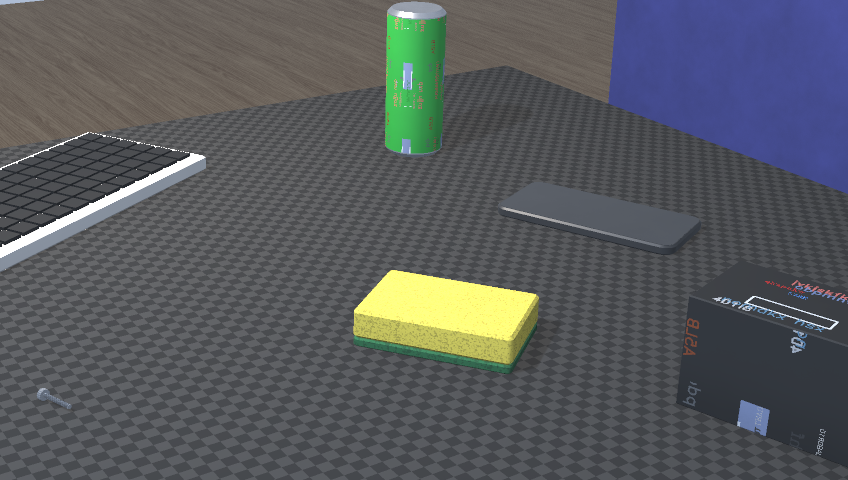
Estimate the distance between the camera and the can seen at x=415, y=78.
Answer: 112.1 cm
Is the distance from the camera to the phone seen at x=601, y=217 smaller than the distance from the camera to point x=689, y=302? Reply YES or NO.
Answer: NO
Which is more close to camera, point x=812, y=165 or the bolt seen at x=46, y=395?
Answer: the bolt seen at x=46, y=395
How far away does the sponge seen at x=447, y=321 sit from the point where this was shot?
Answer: 79.2 cm
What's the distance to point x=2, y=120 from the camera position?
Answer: 366.9 cm
